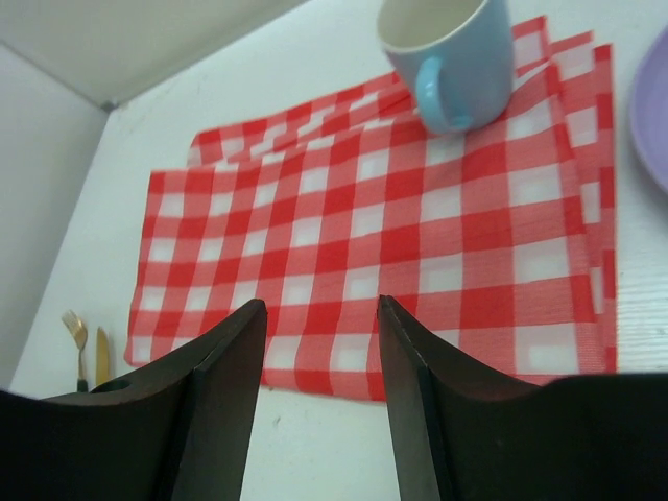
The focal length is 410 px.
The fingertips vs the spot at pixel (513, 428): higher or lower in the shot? Higher.
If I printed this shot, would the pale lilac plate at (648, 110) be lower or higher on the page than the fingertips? Higher.
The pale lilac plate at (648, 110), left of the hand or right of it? Right.
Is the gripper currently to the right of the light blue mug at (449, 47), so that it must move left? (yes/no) No.
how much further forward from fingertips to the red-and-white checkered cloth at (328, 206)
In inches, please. Roughly 7.6 inches.
